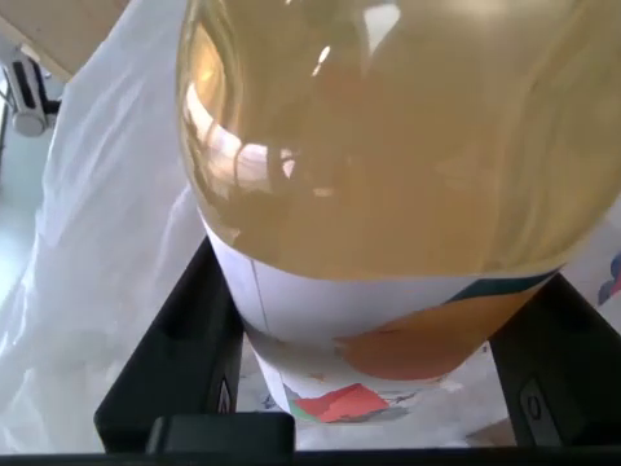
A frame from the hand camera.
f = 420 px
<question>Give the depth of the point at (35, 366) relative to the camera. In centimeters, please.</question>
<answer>20.0</answer>
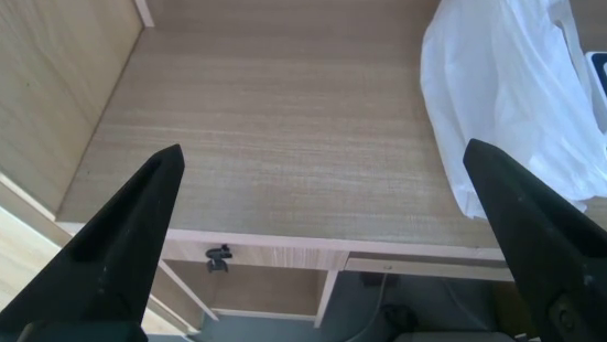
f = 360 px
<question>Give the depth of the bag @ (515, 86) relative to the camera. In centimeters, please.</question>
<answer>33.5</answer>
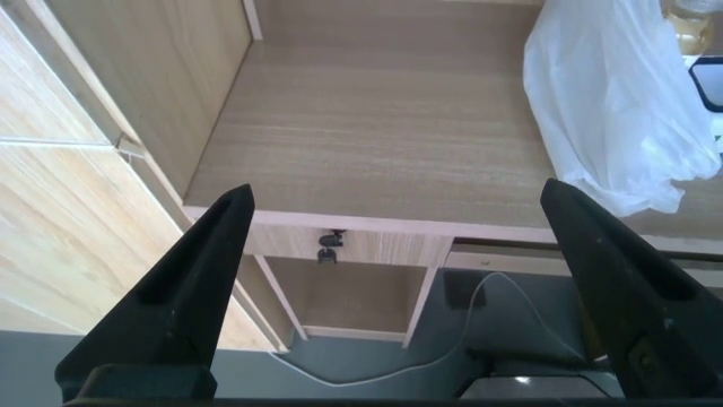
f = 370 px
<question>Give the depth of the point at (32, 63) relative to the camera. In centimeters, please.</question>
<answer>24.9</answer>
